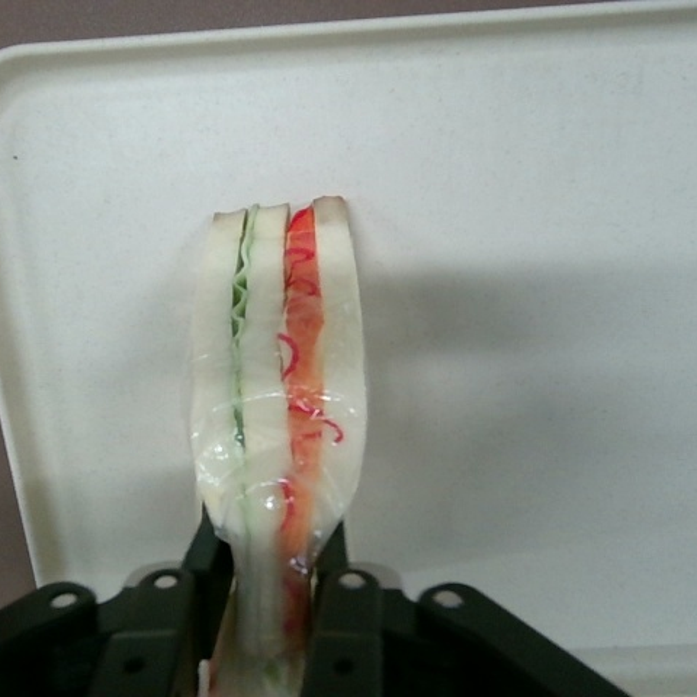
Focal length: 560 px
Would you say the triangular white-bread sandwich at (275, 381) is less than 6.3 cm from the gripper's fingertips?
yes
